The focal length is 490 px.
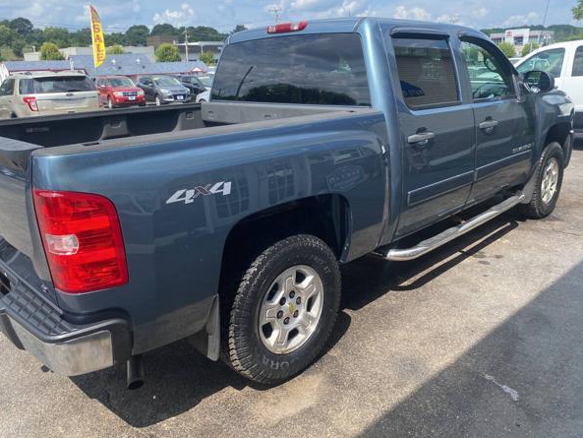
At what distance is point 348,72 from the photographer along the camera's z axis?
324 cm

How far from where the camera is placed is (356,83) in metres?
3.20

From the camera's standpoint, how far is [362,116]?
2.91 metres

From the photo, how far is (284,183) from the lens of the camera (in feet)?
8.05

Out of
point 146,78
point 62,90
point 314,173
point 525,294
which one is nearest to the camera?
point 314,173

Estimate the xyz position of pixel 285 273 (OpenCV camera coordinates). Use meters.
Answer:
(-0.03, 0.29, 2.64)

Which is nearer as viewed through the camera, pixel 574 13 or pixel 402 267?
pixel 402 267

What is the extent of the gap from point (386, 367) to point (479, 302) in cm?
118

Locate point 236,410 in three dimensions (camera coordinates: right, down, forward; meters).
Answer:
(-0.29, 1.02, 2.63)

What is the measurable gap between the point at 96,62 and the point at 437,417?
1145 inches

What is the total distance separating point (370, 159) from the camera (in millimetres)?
2911

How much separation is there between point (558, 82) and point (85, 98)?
1096cm

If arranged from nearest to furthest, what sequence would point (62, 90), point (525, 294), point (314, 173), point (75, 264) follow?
point (75, 264) → point (314, 173) → point (525, 294) → point (62, 90)

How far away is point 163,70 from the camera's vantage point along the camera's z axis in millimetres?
59135

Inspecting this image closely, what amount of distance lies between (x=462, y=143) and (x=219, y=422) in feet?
8.46

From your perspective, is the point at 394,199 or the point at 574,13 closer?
the point at 394,199

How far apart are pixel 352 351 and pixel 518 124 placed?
271 centimetres

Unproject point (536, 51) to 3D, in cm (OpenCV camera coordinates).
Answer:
(500, -341, 1006)

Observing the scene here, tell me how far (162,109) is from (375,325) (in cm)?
249

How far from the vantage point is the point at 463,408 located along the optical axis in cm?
261

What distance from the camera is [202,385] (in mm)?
2860

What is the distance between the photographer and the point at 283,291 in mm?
2678

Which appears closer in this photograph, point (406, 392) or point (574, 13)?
point (406, 392)
